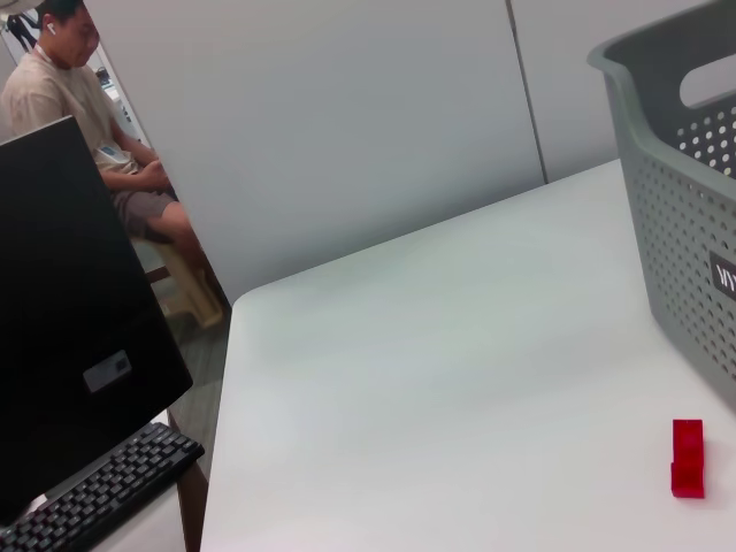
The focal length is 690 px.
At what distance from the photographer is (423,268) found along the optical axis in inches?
26.76

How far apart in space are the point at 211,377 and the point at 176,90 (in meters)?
1.62

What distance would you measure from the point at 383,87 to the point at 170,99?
0.711ft

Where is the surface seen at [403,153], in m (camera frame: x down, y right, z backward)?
(-0.138, 0.030, -0.755)

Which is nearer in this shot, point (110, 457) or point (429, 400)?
point (429, 400)

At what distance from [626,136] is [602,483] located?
7.85 inches

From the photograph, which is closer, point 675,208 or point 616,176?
point 675,208

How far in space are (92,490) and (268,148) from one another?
1.530 feet

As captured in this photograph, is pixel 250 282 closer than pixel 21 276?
No

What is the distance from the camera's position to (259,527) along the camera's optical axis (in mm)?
449

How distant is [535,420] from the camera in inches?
17.69

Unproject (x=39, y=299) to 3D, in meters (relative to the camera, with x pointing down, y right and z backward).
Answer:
(0.019, -0.326, -0.685)

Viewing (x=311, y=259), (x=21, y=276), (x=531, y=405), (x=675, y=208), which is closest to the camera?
(x=675, y=208)

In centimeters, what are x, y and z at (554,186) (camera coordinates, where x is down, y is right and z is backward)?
(-10.0, 19.2, -74.5)

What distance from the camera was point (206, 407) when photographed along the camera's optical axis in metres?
2.07

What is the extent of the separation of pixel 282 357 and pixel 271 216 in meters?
0.21

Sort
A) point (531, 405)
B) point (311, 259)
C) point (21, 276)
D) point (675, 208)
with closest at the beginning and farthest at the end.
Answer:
1. point (675, 208)
2. point (531, 405)
3. point (21, 276)
4. point (311, 259)

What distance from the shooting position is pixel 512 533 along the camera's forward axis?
1.250ft

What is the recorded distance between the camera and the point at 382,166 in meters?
0.76

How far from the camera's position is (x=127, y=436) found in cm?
81.5

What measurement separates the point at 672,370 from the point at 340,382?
24.4 centimetres

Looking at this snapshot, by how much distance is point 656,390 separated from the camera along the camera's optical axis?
43.8cm

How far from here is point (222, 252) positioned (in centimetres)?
79.1
